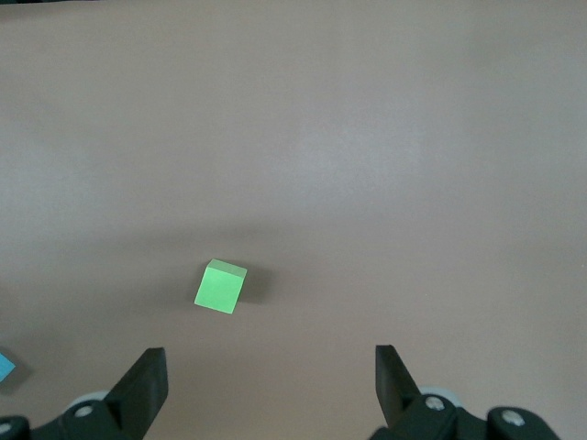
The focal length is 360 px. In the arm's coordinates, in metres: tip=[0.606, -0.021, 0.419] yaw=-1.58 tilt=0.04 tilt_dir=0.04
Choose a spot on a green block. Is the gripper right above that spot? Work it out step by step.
Green block: pixel (223, 279)
Where the gripper would land: (287, 238)
Error right in the picture ≈ -0.097 m
Error up in the picture ≈ -0.053 m
Picture right, in the arm's axes = (cos(yaw), sin(yaw)) = (cos(-1.58), sin(-1.58)) = (-0.009, -1.000)
Picture up, in the arm's axes = (-sin(yaw), cos(yaw)) = (1.000, -0.009)
Move = error right × picture right + error up × picture up = -0.097 × (-0.009, -1.000) + (-0.053) × (1.000, -0.009) = (-0.052, 0.097) m
Goal = tip + move = (0.606, -0.021) + (-0.052, 0.097) = (0.554, 0.076) m
Length of the move = √((-0.052)² + 0.097²) = 0.110 m
Lined up (within 0.02 m)? 0.110 ≥ 0.02, so no
